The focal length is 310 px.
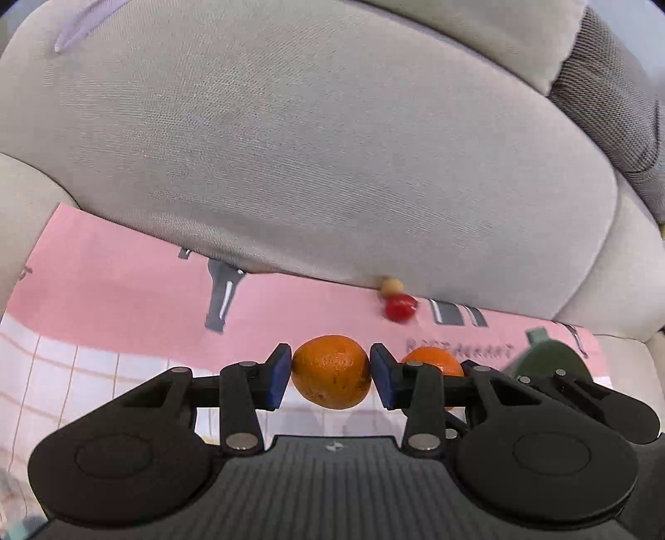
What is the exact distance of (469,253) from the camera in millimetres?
345

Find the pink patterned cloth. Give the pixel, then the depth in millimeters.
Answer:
(124, 286), 240 millimeters

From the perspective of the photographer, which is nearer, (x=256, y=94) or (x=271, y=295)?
(x=256, y=94)

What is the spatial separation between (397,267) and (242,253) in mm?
170

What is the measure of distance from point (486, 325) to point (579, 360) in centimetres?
13.9

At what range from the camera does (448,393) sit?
91 millimetres

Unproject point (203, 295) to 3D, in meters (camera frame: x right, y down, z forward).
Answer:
(-0.119, 0.018, 0.267)

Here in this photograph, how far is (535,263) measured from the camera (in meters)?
0.369

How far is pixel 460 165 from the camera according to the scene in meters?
0.286

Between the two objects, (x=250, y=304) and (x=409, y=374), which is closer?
(x=409, y=374)

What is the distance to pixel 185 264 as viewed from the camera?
0.283m

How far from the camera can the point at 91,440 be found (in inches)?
1.85

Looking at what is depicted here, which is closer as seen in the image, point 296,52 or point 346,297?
point 296,52

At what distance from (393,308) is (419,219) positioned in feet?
0.325

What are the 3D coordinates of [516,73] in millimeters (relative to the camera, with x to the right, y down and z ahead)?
(224, -249, 271)

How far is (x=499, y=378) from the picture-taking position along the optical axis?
0.086m

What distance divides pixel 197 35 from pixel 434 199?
28.5cm

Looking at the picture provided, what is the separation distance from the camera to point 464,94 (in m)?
0.253

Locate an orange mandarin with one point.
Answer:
[331, 372]
